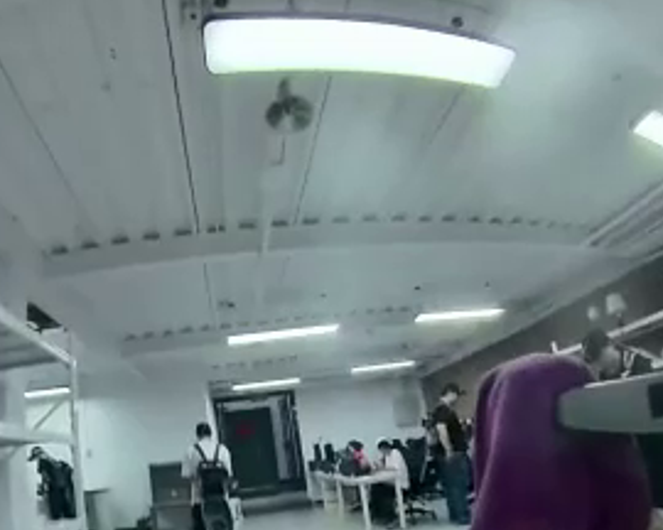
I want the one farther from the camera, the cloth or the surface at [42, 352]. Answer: The surface at [42, 352]
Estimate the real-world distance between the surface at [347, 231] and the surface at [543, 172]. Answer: Roughly 5.3 ft
